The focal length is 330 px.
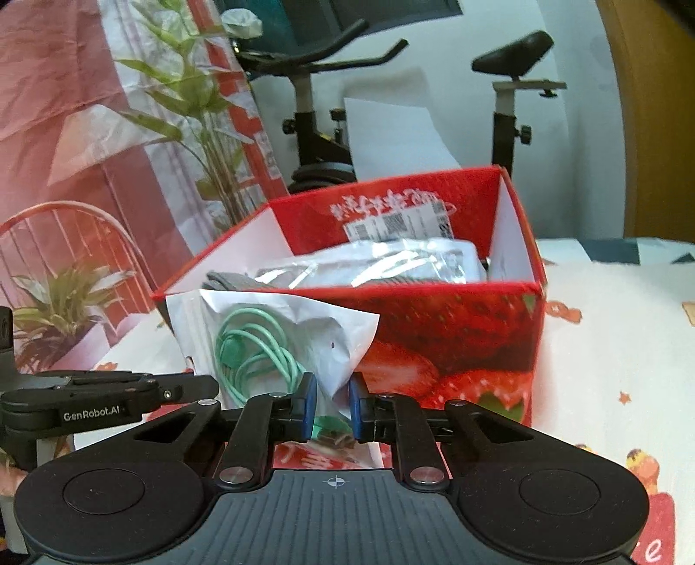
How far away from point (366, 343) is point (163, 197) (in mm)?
622

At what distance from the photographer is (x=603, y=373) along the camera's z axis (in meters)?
0.192

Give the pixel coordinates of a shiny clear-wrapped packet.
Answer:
(391, 265)

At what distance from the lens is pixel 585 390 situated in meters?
0.190

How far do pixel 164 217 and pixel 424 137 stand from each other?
783 mm

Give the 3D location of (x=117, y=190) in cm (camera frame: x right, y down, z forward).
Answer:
(-40.9, -21.4, 48.6)

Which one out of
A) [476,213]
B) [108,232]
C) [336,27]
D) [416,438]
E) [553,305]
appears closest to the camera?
[416,438]

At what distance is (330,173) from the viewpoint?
0.925 meters

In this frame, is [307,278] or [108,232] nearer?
[307,278]

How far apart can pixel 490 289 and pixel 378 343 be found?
0.073m

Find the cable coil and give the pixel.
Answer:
[253,352]

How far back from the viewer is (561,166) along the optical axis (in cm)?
83.1

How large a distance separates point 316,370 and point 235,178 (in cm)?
72.9

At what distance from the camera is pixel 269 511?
0.164 ft

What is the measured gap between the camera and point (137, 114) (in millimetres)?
489

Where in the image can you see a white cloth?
[617,339]

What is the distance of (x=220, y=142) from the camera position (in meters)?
0.696

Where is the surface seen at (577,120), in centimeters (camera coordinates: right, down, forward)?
(71.7, -53.8, 63.6)

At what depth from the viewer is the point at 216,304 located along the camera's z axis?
0.168 m

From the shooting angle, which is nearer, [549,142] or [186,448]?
[186,448]
